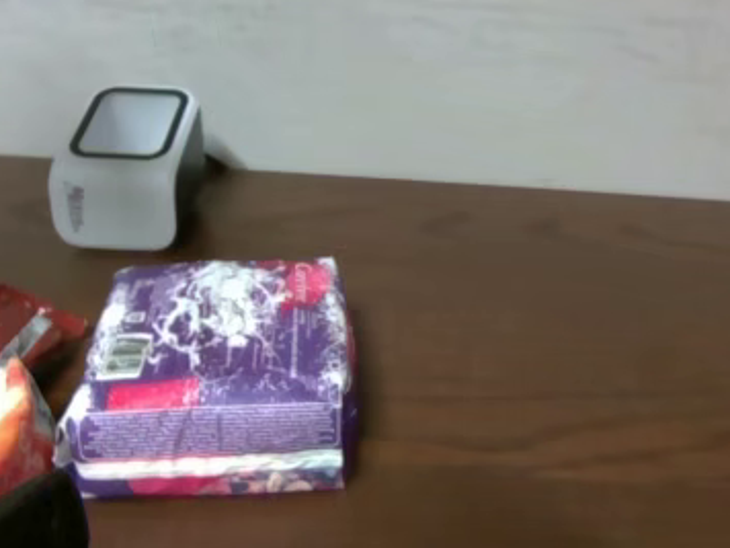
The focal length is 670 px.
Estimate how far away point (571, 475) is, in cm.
31.5
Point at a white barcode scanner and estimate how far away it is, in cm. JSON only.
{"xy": [128, 171], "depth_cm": 45.2}
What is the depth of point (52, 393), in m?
0.348
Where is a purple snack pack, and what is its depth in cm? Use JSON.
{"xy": [214, 409], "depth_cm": 27.0}
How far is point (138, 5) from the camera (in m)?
0.545
